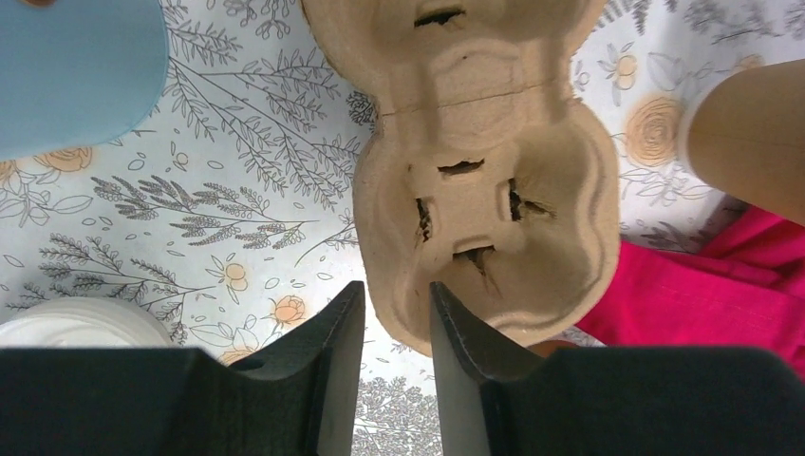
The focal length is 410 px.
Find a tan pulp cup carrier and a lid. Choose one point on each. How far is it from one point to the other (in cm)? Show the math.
Tan pulp cup carrier: pixel (487, 171), depth: about 19.3 cm
Lid: pixel (71, 322), depth: about 20.3 cm
Offset across the image: about 22.0 cm
Depth offset = 20.3 - 19.3 = 1.0 cm
Total distance = sqrt(offset across the image^2 + depth offset^2) = sqrt(22.0^2 + 1.0^2) = 22.0 cm
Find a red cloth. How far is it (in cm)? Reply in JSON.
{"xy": [720, 296], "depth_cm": 22.8}
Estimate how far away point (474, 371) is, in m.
0.065
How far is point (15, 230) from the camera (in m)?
0.213
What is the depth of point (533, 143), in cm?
17.5
